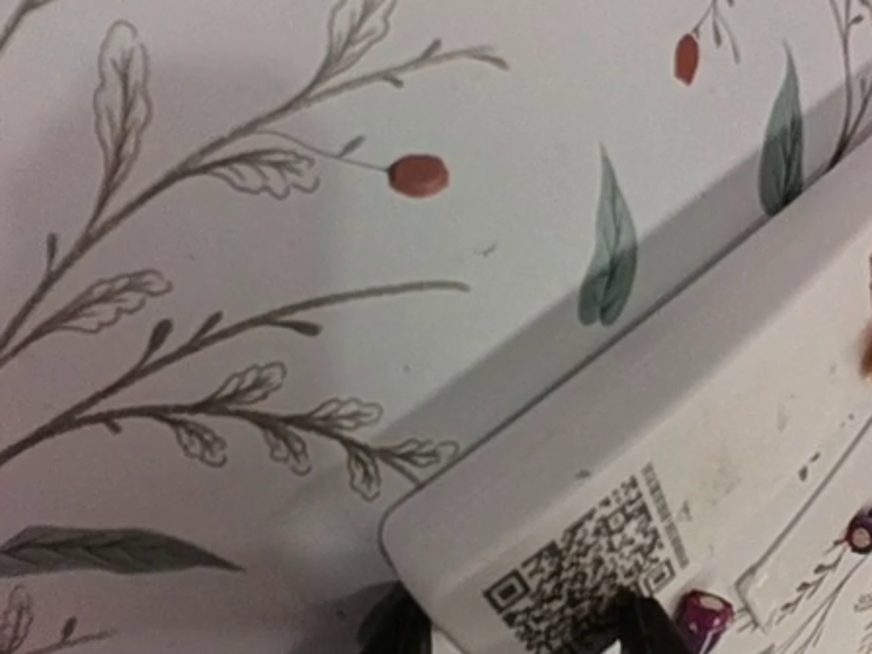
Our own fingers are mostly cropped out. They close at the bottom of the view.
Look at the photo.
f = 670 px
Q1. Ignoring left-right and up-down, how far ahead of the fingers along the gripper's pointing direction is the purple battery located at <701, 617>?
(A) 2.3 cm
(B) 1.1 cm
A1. (A)

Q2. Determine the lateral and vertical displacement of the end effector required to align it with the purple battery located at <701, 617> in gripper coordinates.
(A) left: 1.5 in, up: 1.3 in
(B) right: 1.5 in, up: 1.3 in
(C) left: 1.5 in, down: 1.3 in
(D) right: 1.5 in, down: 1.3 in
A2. (D)

